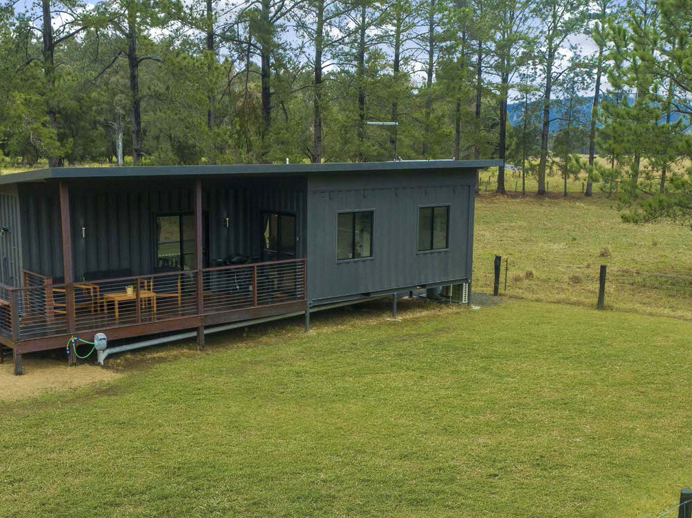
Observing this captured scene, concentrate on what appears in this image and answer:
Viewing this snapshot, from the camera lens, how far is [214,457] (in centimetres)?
878

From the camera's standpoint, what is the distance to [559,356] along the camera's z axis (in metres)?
13.6

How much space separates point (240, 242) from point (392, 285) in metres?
3.35

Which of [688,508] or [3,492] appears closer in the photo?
[688,508]

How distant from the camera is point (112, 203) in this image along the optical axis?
14.4m

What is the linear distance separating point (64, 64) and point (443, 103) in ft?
67.0

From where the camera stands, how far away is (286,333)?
15277 mm

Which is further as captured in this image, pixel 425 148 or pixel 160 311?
pixel 425 148

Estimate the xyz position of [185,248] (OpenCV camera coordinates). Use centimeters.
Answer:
(-318, -21, 1566)

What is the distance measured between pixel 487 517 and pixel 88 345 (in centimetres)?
792

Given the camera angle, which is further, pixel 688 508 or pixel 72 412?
pixel 72 412

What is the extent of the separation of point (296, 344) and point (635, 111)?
1232cm

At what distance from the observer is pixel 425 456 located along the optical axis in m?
8.95

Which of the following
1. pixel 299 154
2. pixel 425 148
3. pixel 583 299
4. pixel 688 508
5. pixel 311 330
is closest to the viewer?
pixel 688 508

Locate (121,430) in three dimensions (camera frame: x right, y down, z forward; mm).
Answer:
(-2764, 2113, 9587)

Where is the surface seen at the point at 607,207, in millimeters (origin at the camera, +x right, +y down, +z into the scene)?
(14360, -2805, 44909)

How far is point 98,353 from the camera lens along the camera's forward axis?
12506 millimetres

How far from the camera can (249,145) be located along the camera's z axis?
31.4m

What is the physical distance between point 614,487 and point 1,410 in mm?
7615

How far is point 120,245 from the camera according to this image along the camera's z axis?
1460cm

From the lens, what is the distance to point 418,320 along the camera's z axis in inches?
659

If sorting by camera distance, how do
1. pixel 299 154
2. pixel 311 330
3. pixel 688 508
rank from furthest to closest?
pixel 299 154 > pixel 311 330 > pixel 688 508

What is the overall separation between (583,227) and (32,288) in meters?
27.7
